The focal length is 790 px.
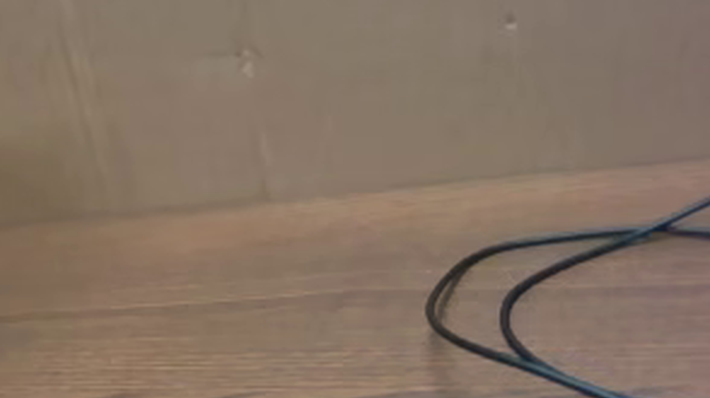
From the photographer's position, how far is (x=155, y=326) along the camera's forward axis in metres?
0.493

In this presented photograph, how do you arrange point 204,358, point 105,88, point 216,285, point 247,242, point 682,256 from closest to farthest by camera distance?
point 204,358
point 682,256
point 216,285
point 247,242
point 105,88

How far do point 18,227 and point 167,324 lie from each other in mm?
276

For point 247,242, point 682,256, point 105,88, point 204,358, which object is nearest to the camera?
point 204,358

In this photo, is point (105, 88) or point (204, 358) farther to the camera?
point (105, 88)

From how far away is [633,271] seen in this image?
48.4cm

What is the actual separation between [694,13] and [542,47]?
3.65 inches

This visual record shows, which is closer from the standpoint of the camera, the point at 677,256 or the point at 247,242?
the point at 677,256

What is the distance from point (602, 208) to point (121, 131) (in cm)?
36.8

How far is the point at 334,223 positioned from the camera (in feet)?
1.957

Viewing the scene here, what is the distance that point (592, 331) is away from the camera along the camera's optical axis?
43.5 centimetres

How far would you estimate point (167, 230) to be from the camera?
2.057 feet

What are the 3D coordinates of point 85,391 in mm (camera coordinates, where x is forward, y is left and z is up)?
(436, 157, -114)

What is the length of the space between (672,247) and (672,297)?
0.181ft

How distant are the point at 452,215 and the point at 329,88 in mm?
136

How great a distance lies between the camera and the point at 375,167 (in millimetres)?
638

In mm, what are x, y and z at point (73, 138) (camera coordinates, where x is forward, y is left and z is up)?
(648, 242, 53)

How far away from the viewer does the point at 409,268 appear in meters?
0.517

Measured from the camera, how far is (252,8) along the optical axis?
59.5cm

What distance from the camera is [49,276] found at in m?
0.583

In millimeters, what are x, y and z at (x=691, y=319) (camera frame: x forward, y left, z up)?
(435, -164, -62)

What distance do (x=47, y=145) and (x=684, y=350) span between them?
501 millimetres

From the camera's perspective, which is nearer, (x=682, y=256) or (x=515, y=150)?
(x=682, y=256)
